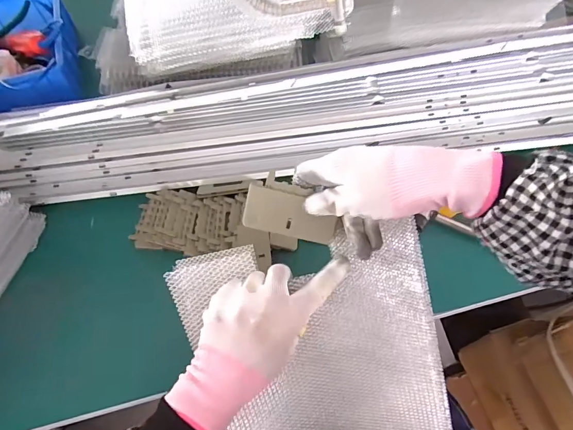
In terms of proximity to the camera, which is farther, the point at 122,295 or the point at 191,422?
the point at 122,295

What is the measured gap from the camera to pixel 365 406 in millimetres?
432

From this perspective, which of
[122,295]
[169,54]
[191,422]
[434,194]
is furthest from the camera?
[122,295]

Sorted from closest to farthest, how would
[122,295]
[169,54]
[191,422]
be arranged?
[191,422], [169,54], [122,295]

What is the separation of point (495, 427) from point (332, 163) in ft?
2.548

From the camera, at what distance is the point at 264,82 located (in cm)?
55.5

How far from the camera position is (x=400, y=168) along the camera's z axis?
0.892 feet

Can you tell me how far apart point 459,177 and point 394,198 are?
0.047 meters

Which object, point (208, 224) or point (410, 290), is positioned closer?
point (410, 290)

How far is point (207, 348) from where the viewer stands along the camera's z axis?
1.082ft

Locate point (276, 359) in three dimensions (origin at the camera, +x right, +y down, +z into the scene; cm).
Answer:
(-0.9, 12.8, 32.7)

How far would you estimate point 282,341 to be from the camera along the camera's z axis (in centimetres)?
32.9

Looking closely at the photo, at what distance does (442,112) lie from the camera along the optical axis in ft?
1.817

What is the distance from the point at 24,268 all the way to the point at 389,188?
20.44 inches

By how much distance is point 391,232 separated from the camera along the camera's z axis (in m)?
0.373

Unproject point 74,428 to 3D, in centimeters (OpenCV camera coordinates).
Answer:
(-64.9, 65.4, 113.1)

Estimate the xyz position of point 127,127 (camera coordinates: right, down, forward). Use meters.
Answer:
(-0.242, -0.133, 0.560)

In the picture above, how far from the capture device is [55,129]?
1.807 ft

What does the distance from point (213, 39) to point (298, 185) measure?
275 mm

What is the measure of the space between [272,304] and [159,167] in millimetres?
327

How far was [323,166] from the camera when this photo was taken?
0.316 meters

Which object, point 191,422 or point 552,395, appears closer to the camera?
point 191,422

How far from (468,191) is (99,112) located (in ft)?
1.689
